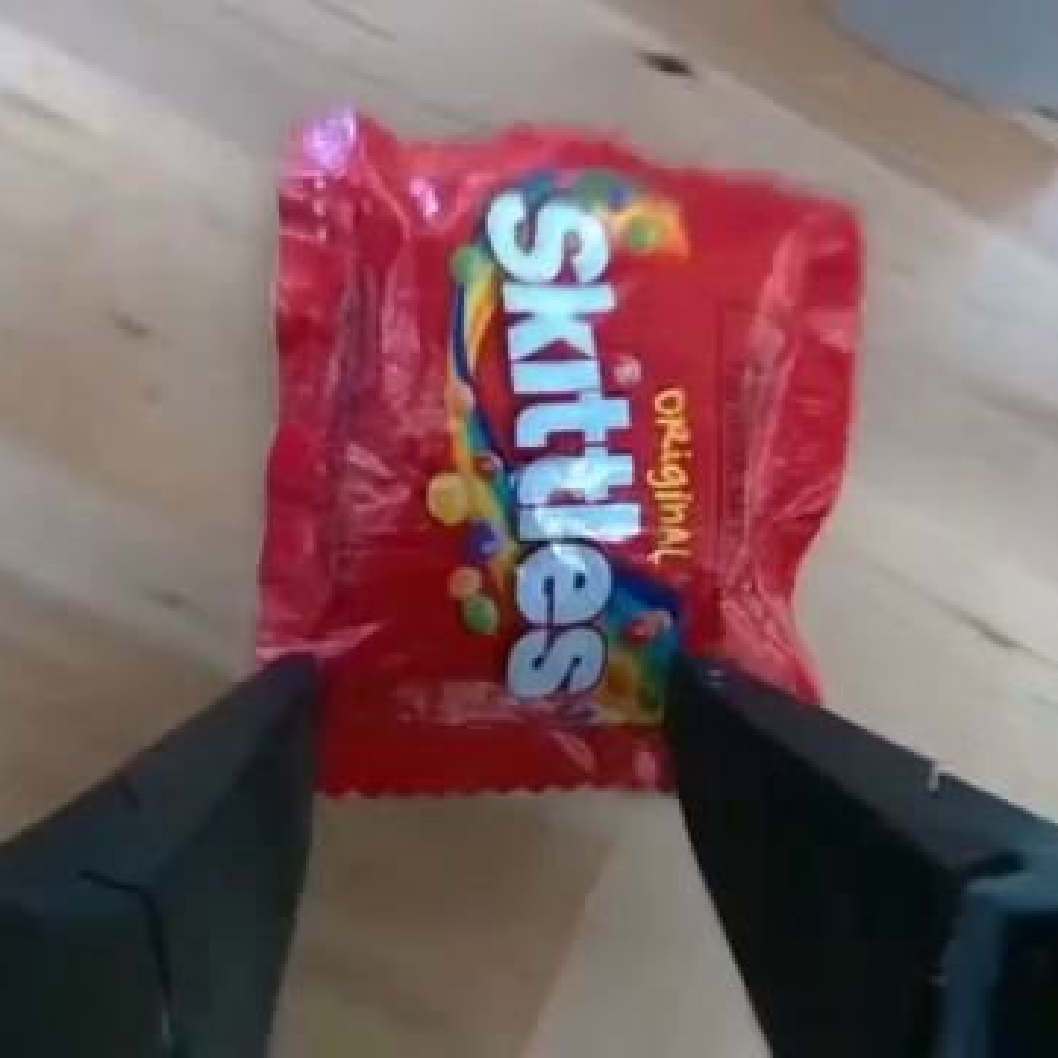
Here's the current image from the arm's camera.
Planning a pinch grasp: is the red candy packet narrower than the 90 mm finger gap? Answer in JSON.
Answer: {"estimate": true}
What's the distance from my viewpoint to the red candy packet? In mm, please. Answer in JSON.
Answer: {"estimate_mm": 103}
